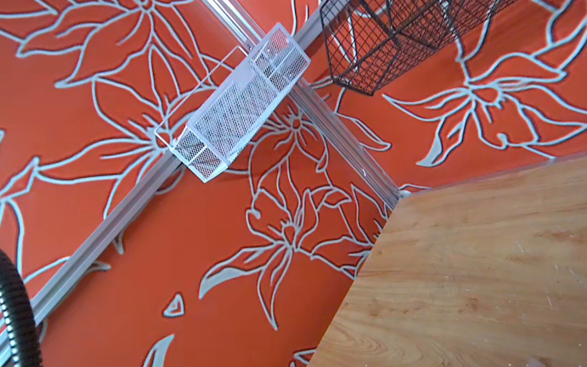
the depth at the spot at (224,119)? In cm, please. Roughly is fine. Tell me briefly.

The distance from the camera to the spot at (224,119) is 57 centimetres.

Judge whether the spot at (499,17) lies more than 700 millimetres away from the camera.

no

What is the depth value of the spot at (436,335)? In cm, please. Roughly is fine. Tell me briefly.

The estimated depth of the spot at (436,335) from the camera is 49 centimetres.

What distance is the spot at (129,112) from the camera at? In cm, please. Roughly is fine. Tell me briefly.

The spot at (129,112) appears at a camera distance of 65 centimetres.

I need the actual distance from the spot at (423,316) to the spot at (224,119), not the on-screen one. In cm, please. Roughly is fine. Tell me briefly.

Between the spot at (423,316) and the spot at (224,119), the distance is 41 centimetres.

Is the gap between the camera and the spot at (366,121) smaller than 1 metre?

yes

